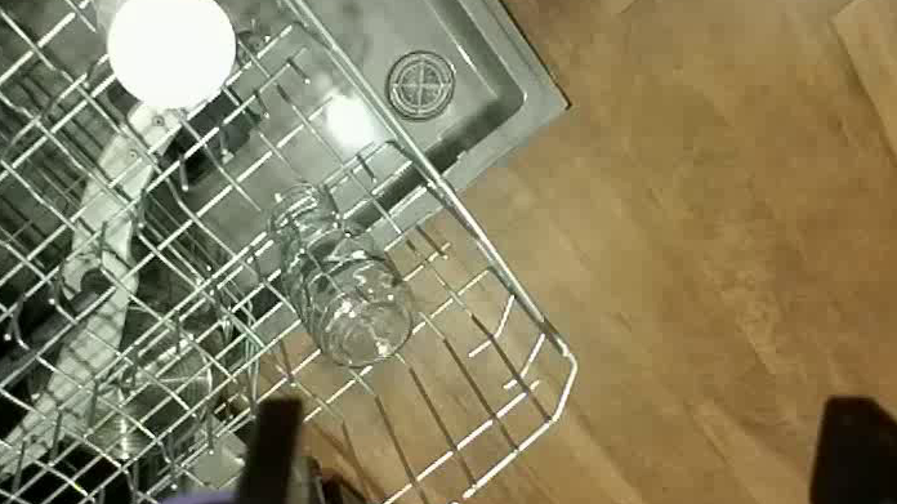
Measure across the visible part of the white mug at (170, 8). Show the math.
True span ≈ 6.5 cm
Endpoints: (118, 8), (222, 9)
Span in pixels = √((222 − 118)² + (9 − 8)²) = 104 px
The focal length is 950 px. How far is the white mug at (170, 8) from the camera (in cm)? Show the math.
Distance = focal length × true span ÷ span in pixels = 950 × 6.5 ÷ 104 = 59.4 cm
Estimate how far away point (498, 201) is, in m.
1.500
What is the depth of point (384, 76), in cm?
114.5
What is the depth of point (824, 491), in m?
0.160
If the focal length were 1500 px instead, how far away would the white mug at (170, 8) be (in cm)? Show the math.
Distance = focal length × true span ÷ span in pixels = 1500 × 6.5 ÷ 104 = 93.8 cm
